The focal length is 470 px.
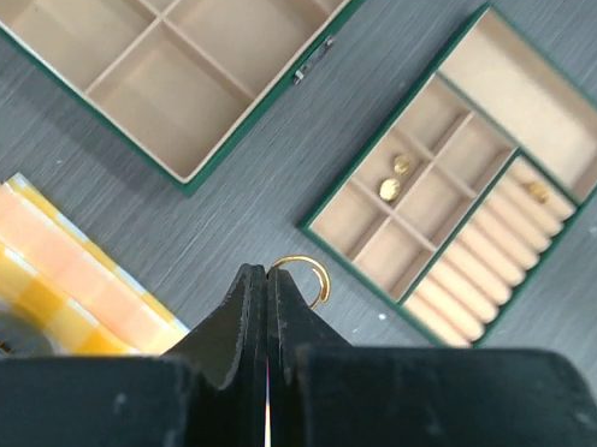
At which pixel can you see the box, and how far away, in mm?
(160, 81), 319 mm

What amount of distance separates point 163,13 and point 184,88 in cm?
5.1

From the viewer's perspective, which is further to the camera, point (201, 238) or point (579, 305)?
point (579, 305)

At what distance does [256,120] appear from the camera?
1.067 feet

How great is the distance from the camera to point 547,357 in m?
0.04

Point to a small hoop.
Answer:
(307, 273)

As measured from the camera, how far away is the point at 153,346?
0.32 meters

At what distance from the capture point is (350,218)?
13.55 inches

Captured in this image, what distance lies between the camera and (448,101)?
35.7 centimetres

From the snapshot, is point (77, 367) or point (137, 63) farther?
point (137, 63)

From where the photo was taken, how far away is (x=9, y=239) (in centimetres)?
30.1

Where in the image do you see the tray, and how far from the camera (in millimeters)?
[527, 94], 370 millimeters

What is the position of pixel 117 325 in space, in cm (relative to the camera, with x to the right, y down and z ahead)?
(-12.3, 6.9, 31.5)

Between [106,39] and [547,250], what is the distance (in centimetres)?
34.7

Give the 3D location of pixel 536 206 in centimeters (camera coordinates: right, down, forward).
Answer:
(17.4, -1.3, 35.4)

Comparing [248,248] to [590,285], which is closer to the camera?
[248,248]

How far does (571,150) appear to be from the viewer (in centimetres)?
37.6

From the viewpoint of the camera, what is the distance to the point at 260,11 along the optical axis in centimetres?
33.1

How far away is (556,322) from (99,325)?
34.3 centimetres

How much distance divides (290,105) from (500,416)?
32.4cm
